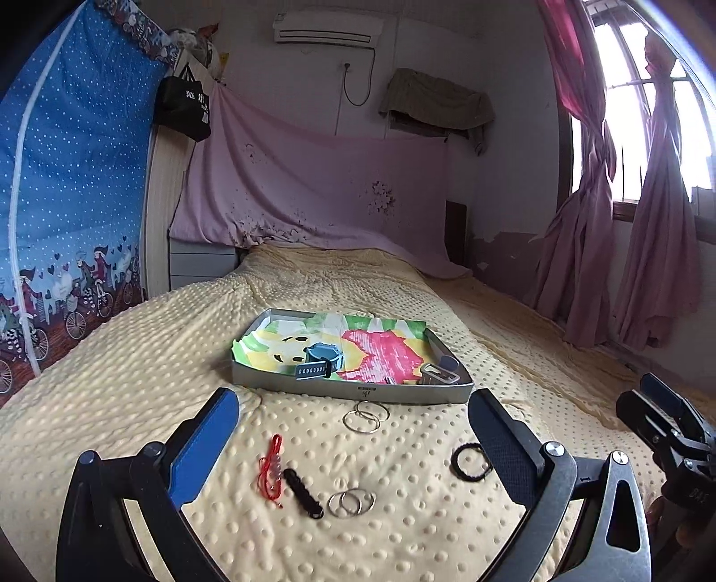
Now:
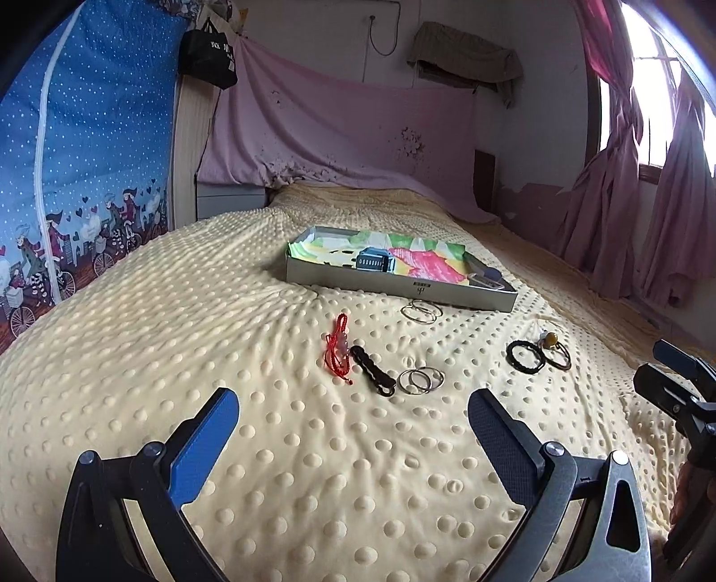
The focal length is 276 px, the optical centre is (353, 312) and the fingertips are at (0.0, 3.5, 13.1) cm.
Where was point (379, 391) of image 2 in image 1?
[308, 515]
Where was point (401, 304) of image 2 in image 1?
[344, 410]
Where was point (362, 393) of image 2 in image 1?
[291, 517]
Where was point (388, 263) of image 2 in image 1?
[332, 365]
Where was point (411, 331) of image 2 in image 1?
[348, 447]
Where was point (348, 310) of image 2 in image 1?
[285, 427]
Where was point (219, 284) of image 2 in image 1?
[169, 387]
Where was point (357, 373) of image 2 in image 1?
[288, 497]
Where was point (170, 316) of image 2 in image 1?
[123, 424]
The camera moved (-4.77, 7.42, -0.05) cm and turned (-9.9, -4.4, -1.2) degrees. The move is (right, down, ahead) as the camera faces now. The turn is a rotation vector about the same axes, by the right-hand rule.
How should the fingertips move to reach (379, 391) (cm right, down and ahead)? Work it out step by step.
Match in image 1: (308, 515)
Lens distortion: too large to triangulate
Estimated depth ≈ 21.4 cm
Right of the camera ≈ 2.1 cm
Down from the camera ≈ 6.4 cm
From the fingertips = (right, down, depth) - fingertips = (2.1, 6.4, 21.4) - (0.0, 3.5, 13.1) = (2.1, 2.9, 8.3) cm
Is that point where the fingertips would close? no
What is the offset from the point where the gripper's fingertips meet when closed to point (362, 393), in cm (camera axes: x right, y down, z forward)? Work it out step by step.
Match in image 1: (291, 517)
Lens distortion: too large to triangulate
Estimated depth ≈ 21.1 cm
Right of the camera ≈ 0.7 cm
Down from the camera ≈ 6.4 cm
From the fingertips = (right, down, depth) - fingertips = (0.7, 6.4, 21.1) - (0.0, 3.5, 13.1) = (0.7, 2.9, 8.0) cm
Is that point where the fingertips would close? no
